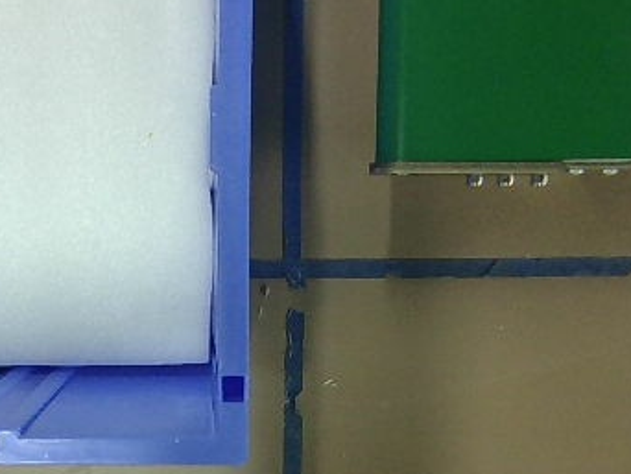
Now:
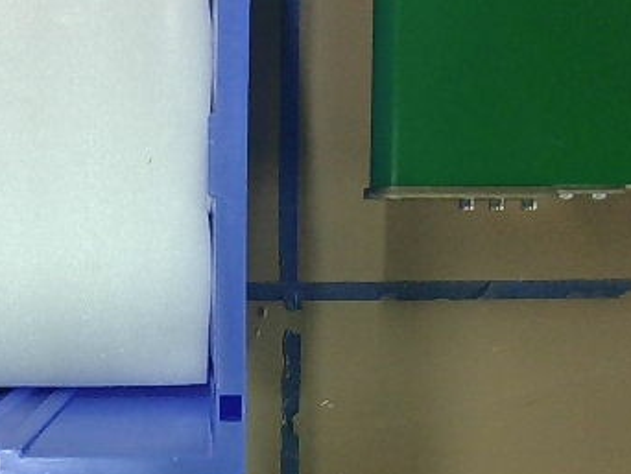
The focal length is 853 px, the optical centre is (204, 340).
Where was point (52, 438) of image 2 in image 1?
[51, 418]
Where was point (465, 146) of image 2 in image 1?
[474, 120]
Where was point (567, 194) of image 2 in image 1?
[577, 169]
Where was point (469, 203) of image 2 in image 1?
[477, 179]
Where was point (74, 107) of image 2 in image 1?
[73, 80]
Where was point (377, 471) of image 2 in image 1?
[380, 451]
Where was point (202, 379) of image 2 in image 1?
[203, 358]
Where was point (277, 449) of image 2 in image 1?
[280, 429]
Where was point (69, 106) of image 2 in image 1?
[67, 78]
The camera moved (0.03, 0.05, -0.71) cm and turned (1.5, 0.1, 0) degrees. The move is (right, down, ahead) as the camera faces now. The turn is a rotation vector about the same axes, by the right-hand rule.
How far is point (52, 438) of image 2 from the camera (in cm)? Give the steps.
Same point in image 1: (51, 418)
Lens distortion: small
Without the rotation = (51, 418) rotated by (-1.5, -0.1, 0) degrees = (49, 441)
Shift in x = 49 − 52 = -3 px, too small to triangulate
Depth ≈ 35.3 cm
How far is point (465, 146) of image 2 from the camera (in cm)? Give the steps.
Same point in image 1: (474, 120)
Lens distortion: small
Without the rotation = (474, 120) rotated by (-1.5, -0.1, 0) degrees = (471, 144)
Shift in x = 471 − 465 = 6 px, too small to triangulate
Depth ≈ 37.4 cm
